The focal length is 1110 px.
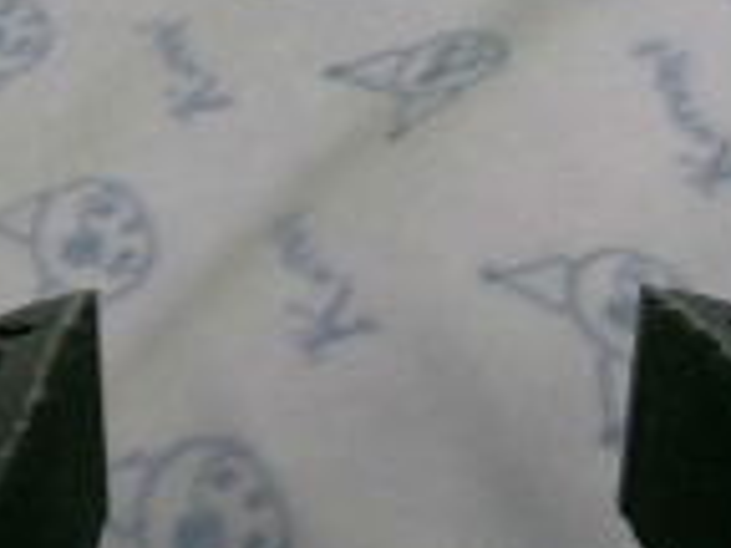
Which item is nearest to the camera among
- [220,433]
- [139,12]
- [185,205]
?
[220,433]

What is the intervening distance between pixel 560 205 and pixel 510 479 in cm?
4.6

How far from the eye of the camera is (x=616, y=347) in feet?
0.502

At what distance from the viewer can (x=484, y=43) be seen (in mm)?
189

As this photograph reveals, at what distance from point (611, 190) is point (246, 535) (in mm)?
75

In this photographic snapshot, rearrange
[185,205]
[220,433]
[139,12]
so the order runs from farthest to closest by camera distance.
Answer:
[139,12]
[185,205]
[220,433]

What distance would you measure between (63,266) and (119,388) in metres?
0.024

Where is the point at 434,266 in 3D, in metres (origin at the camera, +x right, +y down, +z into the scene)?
(0.009, -0.001, 0.162)

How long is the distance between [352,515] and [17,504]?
7.1 cm

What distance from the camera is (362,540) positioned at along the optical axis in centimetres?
13.7

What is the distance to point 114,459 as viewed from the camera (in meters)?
0.145

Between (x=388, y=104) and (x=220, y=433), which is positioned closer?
(x=220, y=433)

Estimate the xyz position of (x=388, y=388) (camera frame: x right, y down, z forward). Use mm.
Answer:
(3, 16, 150)

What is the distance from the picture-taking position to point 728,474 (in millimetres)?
88

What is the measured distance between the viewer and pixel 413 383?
151mm

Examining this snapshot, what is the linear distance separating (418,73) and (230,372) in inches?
2.48

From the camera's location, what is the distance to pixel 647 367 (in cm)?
10.2

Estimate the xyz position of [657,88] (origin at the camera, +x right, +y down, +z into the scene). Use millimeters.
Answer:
(45, -29, 180)

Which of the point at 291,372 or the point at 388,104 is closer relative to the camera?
the point at 291,372

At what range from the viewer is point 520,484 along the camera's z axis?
0.141 meters

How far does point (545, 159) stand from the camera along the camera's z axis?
0.567 ft

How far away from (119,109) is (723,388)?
0.123 meters
